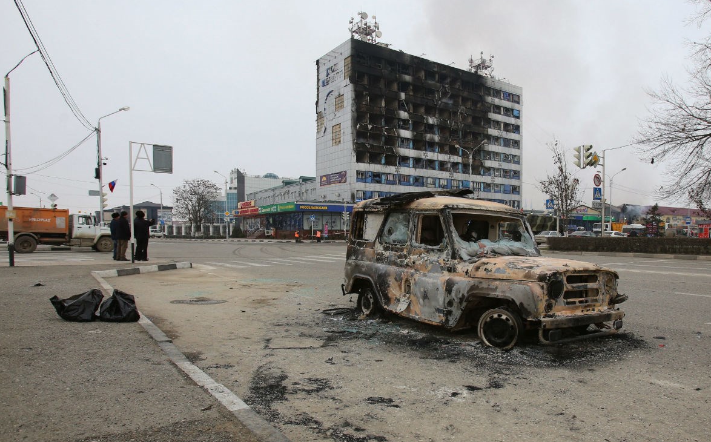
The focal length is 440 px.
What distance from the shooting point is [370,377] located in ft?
13.3

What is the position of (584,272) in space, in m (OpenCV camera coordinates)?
(2.45, 0.55, 4.68)

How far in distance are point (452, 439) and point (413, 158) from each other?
71.9 m

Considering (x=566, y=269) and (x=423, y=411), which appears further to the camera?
(x=566, y=269)

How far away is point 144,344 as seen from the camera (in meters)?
4.93

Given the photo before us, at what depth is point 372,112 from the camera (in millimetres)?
67849

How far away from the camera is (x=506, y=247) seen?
216 inches

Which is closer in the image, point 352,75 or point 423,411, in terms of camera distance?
point 423,411

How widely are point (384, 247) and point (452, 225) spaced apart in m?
1.20

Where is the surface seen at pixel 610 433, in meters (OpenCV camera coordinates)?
(1.69, 1.41, 2.90)

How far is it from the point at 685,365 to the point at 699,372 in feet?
0.70

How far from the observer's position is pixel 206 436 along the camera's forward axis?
2.73 m

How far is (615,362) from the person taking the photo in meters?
4.49

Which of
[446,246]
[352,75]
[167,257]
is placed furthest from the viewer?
[352,75]

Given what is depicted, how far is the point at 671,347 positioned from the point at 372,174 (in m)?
63.1

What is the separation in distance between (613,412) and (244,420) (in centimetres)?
270

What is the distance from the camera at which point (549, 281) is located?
14.3 ft

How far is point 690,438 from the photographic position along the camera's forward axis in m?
2.82

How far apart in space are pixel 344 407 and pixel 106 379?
2104mm

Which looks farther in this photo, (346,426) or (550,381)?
(550,381)

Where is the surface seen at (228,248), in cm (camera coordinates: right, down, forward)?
(-933, 201, 3179)

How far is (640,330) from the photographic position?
5.80m

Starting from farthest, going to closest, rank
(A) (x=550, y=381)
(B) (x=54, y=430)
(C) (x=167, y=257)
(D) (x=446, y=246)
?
1. (C) (x=167, y=257)
2. (D) (x=446, y=246)
3. (A) (x=550, y=381)
4. (B) (x=54, y=430)
